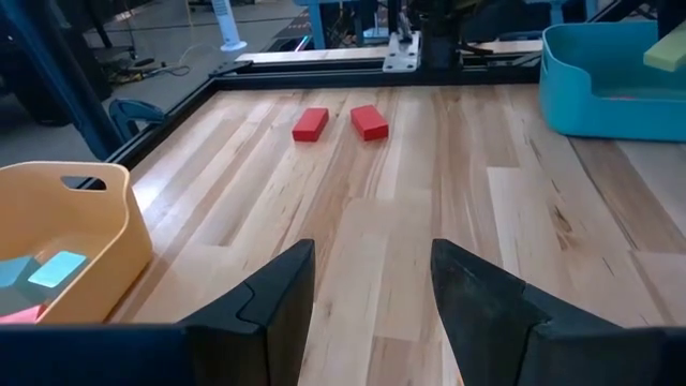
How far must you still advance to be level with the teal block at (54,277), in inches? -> 4.6 in
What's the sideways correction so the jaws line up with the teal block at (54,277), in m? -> Left 0.223 m
